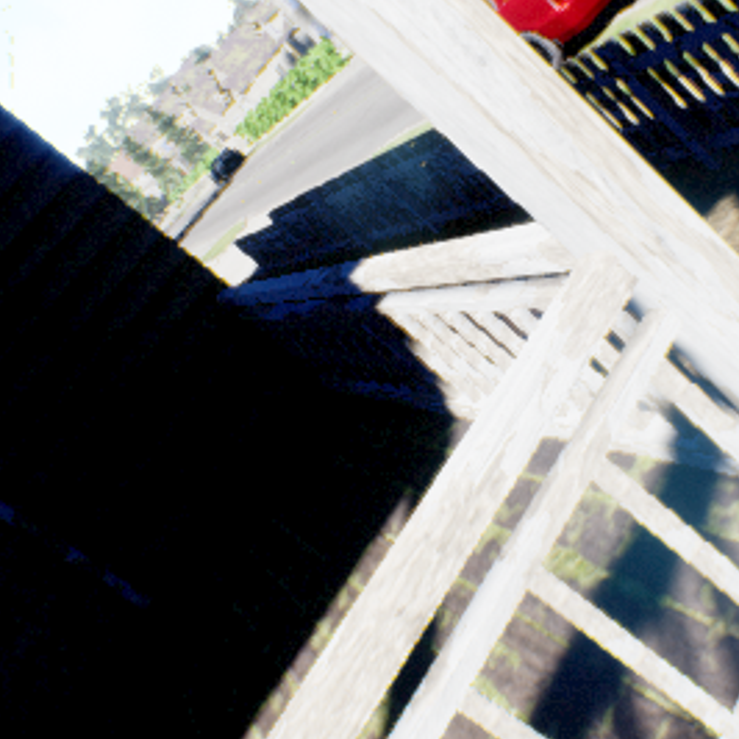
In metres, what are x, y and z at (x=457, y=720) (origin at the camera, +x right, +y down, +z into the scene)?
(0.32, 1.15, 3.19)

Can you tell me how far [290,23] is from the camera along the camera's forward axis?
68189mm

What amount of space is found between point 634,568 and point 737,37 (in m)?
3.61

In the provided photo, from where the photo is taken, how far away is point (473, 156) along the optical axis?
6.14 feet

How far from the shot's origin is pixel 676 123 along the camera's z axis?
5910 mm

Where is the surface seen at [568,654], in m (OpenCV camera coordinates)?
(0.64, 0.87, 2.92)

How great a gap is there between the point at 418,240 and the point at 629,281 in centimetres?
969

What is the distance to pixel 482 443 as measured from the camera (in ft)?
5.85

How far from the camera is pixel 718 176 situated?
6064mm

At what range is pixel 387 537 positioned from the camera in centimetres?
448

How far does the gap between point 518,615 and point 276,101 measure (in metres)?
56.0

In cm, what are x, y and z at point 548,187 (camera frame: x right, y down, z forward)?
(38, -38, 178)

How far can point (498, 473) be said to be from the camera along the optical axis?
1.80 metres

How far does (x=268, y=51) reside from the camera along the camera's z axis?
3022 inches

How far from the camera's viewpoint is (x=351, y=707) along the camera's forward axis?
172 cm

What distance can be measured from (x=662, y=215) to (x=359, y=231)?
37.3 feet
